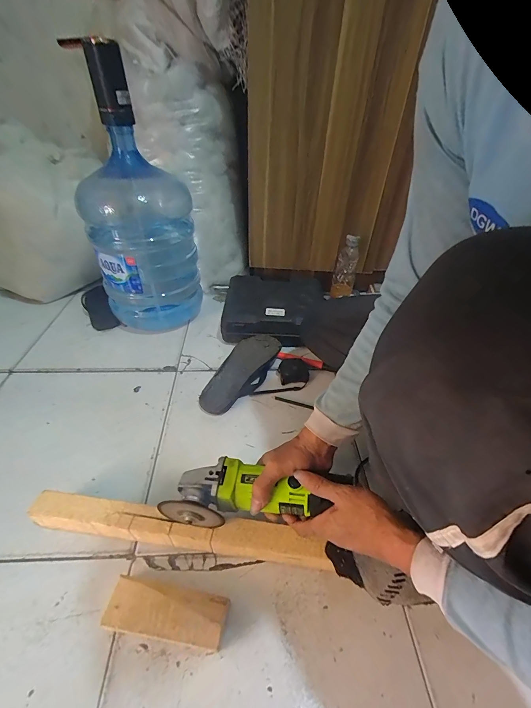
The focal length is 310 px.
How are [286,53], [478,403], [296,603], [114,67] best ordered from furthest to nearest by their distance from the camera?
[286,53] → [114,67] → [296,603] → [478,403]

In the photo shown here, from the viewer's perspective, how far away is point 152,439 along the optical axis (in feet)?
2.045

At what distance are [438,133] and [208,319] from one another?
74.0 centimetres

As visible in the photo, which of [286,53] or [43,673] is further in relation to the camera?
[286,53]

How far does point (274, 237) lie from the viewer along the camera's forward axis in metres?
0.914

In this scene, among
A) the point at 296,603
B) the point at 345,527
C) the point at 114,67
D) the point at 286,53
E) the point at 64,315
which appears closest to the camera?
the point at 345,527

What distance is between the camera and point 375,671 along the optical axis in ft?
1.268

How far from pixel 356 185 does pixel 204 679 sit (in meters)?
1.008

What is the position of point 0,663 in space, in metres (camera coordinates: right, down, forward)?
(-0.328, 0.384, 0.380)

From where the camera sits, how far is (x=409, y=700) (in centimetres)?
36.9

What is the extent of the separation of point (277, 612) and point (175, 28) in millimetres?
1207

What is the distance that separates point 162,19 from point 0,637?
3.956 feet

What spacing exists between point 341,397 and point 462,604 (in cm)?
23.1

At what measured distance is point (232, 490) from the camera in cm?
41.6

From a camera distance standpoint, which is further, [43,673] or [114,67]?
[114,67]

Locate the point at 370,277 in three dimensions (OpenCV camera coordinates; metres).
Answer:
(0.353, -0.258, 1.036)

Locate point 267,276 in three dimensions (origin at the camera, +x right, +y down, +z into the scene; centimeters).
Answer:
(0.6, -24.8, 97.9)

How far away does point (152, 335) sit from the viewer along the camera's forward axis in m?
0.841

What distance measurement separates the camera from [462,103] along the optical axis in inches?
8.45

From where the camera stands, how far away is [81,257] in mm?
890

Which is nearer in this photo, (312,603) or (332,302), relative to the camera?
(312,603)

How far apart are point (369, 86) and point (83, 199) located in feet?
2.203

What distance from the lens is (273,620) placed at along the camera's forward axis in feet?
1.386
